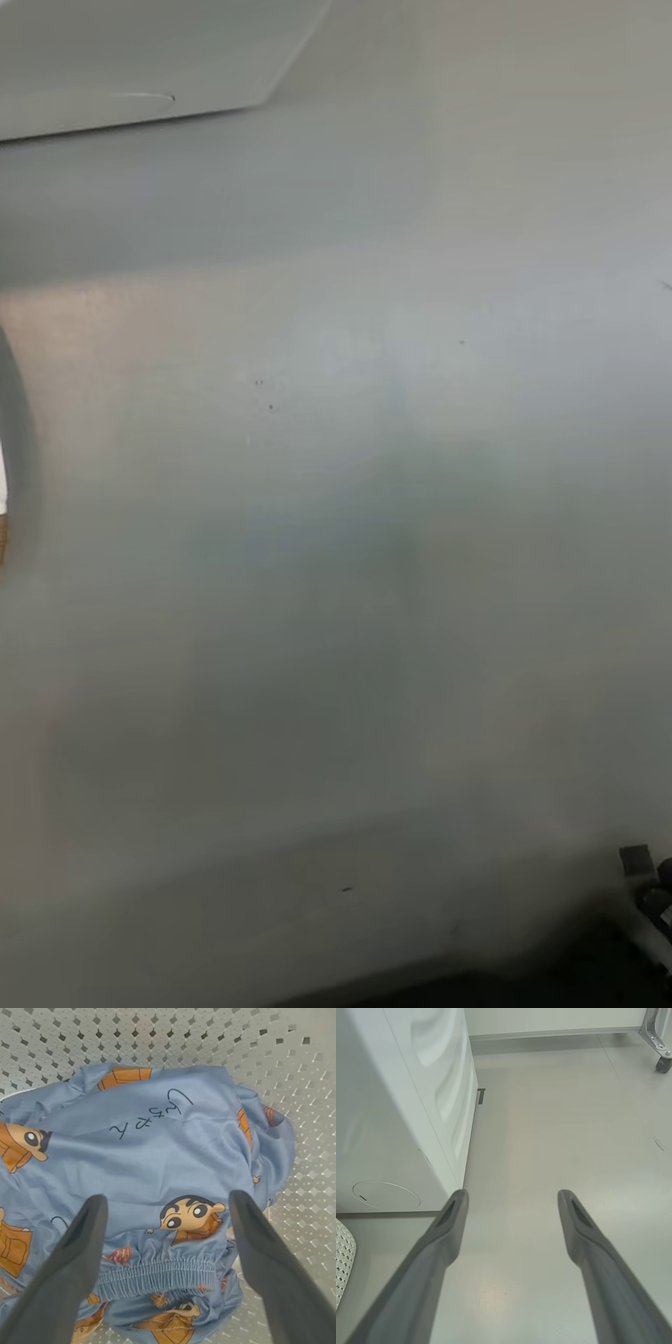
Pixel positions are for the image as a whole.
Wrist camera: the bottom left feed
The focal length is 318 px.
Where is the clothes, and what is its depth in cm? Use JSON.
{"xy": [136, 1150], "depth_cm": 18.1}
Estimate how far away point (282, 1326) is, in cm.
6.8
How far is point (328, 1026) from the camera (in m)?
0.171
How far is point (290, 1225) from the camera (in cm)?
23.1
